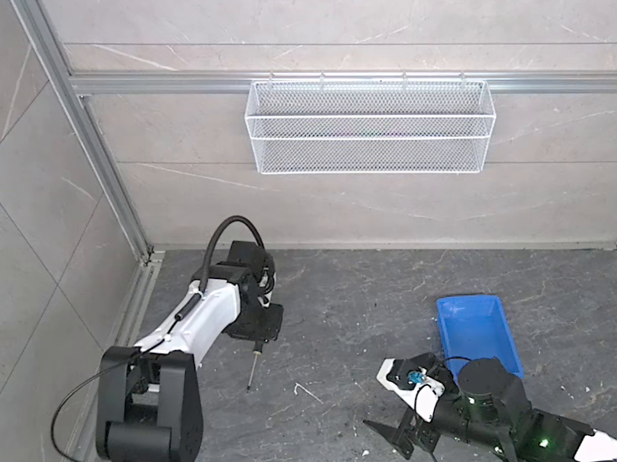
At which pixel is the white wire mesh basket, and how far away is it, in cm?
(404, 133), 90.1 cm
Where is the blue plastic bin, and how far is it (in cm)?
(477, 328), 107.6 cm
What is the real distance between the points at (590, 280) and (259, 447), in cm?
82.3
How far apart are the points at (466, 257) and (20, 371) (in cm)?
91.9
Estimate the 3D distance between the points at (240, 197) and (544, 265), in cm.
72.8
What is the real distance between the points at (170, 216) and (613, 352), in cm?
102.9
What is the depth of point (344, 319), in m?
1.102
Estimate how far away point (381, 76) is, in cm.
92.0
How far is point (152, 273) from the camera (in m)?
1.212
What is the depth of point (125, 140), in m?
1.054
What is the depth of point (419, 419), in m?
0.654
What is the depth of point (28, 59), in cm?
85.4
